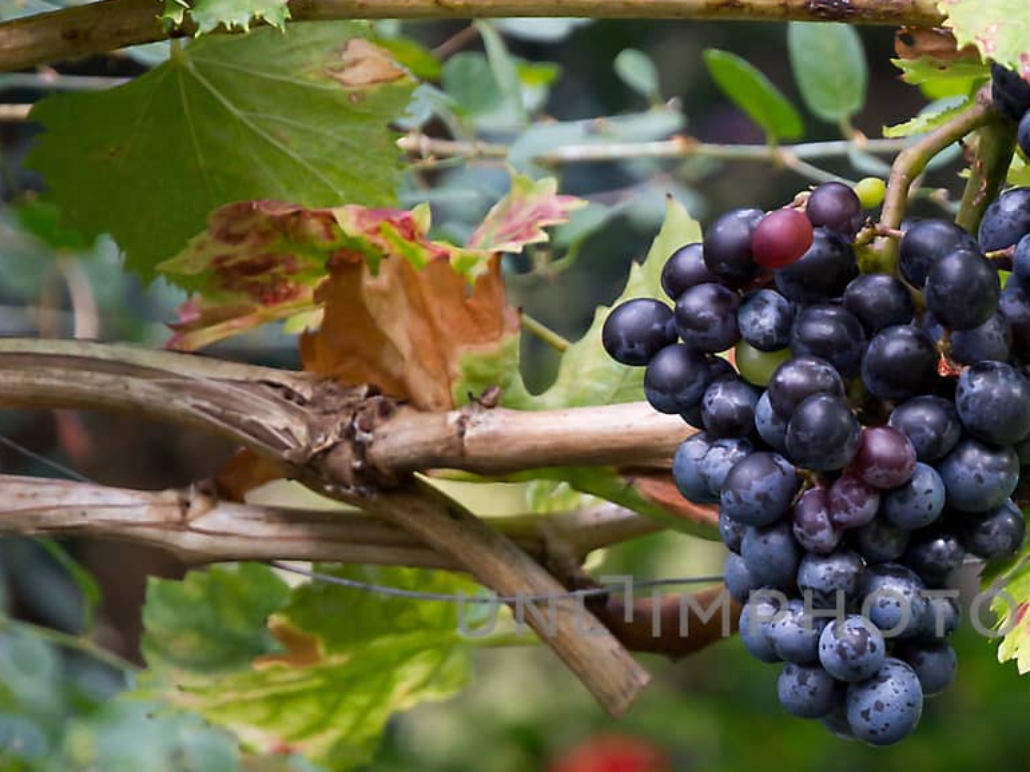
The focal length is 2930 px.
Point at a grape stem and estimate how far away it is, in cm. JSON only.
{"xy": [923, 158], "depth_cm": 68.8}
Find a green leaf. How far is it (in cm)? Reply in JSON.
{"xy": [226, 135], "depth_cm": 78.7}
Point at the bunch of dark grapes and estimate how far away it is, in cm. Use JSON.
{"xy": [869, 424], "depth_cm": 68.4}
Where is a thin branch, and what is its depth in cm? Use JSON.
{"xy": [523, 591], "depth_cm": 74.8}
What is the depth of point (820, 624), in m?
0.683
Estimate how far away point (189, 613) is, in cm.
85.4
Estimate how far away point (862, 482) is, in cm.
66.8
